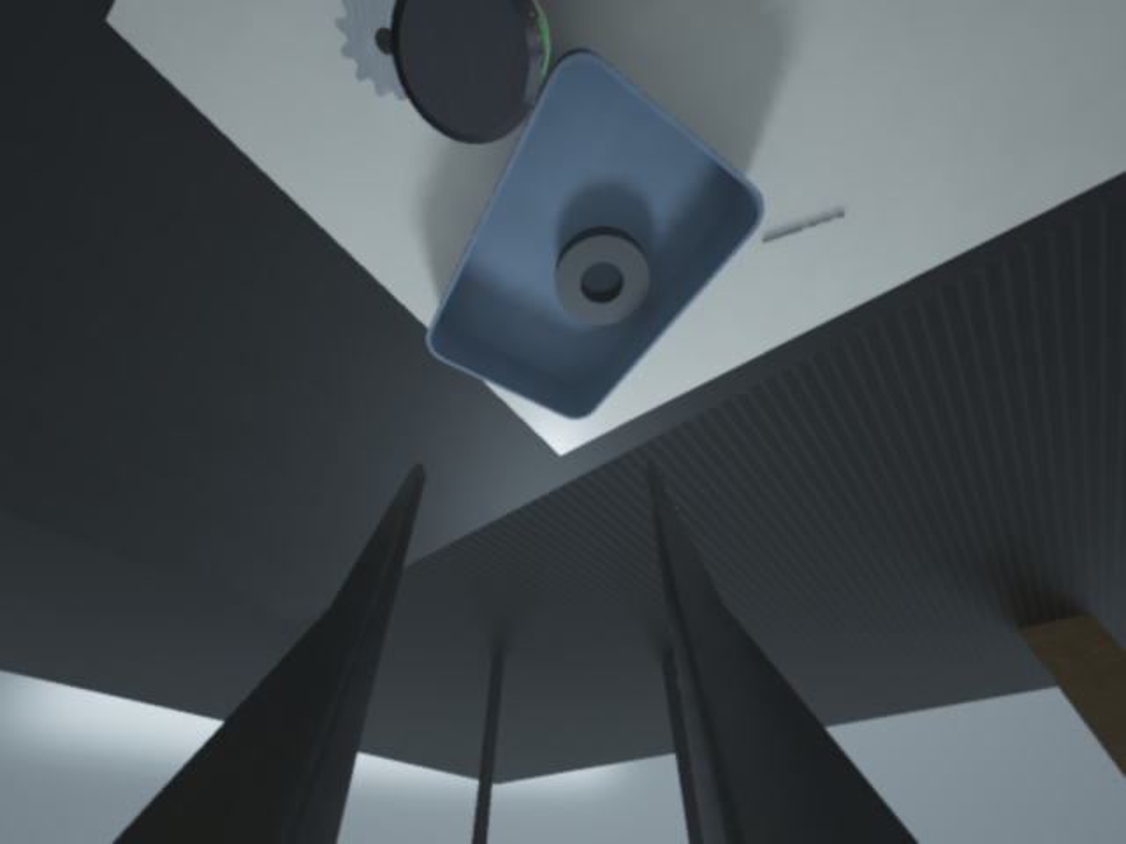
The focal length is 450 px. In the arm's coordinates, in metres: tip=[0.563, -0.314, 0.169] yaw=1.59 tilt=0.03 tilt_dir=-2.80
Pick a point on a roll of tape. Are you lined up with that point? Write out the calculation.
Roll of tape: pixel (614, 298)
Going straight down, the gripper lands at: (551, 216)
Error right in the image ~ 0.047 m
Error up in the image ~ -0.054 m
Image right, in the arm's axes = (cos(yaw), sin(yaw)) = (cos(1.59), sin(1.59)) = (-0.019, 1.000)
Image up, in the arm's axes = (-sin(yaw), cos(yaw)) = (-1.000, -0.019)
Move = error right * image right + error up * image up = 0.047 * (-0.019, 1.000) + (-0.054) * (-1.000, -0.019) = (0.053, 0.048) m
New position = tip + move = (0.563, -0.314) + (0.053, 0.048) = (0.616, -0.266) m
Distance to move = sqrt(0.053**2 + 0.048**2) = 0.072 m
Lined up (within 0.02 m)? 0.072 >= 0.02, so no
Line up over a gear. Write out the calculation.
Gear: pixel (370, 43)
Going straight down, the gripper lands at: (551, 216)
Error right in the image ~ -0.092 m
Error up in the image ~ 0.095 m
Image right, in the arm's axes = (cos(yaw), sin(yaw)) = (cos(1.59), sin(1.59)) = (-0.019, 1.000)
Image up, in the arm's axes = (-sin(yaw), cos(yaw)) = (-1.000, -0.019)
Move = error right * image right + error up * image up = -0.092 * (-0.019, 1.000) + 0.095 * (-1.000, -0.019) = (-0.093, -0.094) m
New position = tip + move = (0.563, -0.314) + (-0.093, -0.094) = (0.470, -0.408) m
Distance to move = sqrt((-0.093)**2 + (-0.094)**2) = 0.132 m
Lined up to begin with (within 0.02 m)? 0.132 >= 0.02, so no
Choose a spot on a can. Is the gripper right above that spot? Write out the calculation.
Can: pixel (470, 64)
Going straight down, the gripper lands at: (551, 216)
Error right in the image ~ -0.023 m
Error up in the image ~ 0.092 m
Image right, in the arm's axes = (cos(yaw), sin(yaw)) = (cos(1.59), sin(1.59)) = (-0.019, 1.000)
Image up, in the arm's axes = (-sin(yaw), cos(yaw)) = (-1.000, -0.019)
Move = error right * image right + error up * image up = -0.023 * (-0.019, 1.000) + 0.092 * (-1.000, -0.019) = (-0.092, -0.025) m
New position = tip + move = (0.563, -0.314) + (-0.092, -0.025) = (0.471, -0.339) m
Distance to move = sqrt((-0.092)**2 + (-0.025)**2) = 0.095 m
Lined up (within 0.02 m)? 0.095 >= 0.02, so no
